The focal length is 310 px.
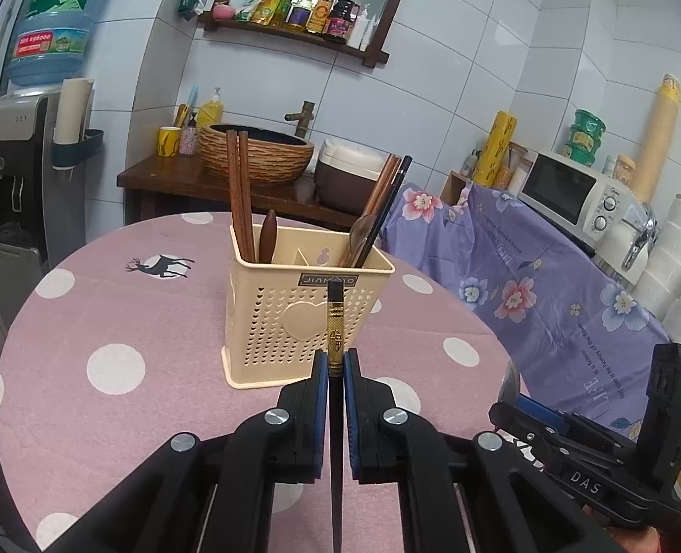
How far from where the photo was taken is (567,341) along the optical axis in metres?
0.64

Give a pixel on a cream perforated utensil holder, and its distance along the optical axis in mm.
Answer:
(296, 310), 253 mm

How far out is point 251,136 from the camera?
3.266 ft

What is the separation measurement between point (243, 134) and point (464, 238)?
0.94 metres

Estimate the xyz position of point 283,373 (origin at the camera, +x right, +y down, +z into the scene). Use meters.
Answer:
(-0.060, 0.101, 0.304)

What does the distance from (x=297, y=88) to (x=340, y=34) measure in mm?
288

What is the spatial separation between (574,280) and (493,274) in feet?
1.08

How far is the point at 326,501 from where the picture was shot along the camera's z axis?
21.1 centimetres

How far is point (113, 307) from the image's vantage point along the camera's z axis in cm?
30.5

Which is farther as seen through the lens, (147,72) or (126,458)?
(147,72)

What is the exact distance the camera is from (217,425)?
24.3cm

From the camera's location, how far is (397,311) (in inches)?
20.14

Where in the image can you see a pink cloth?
(137, 325)

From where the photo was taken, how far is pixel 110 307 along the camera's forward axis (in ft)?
1.00

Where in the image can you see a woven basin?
(256, 157)

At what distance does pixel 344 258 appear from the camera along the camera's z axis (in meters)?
0.32

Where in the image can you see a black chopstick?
(334, 330)

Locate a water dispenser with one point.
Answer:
(14, 172)

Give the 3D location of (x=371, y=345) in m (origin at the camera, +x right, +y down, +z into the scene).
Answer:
(0.043, 0.096, 0.414)

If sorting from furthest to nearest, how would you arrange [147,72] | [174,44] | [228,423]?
[174,44], [147,72], [228,423]

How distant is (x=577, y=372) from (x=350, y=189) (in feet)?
2.62

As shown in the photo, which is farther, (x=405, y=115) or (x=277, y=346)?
(x=405, y=115)
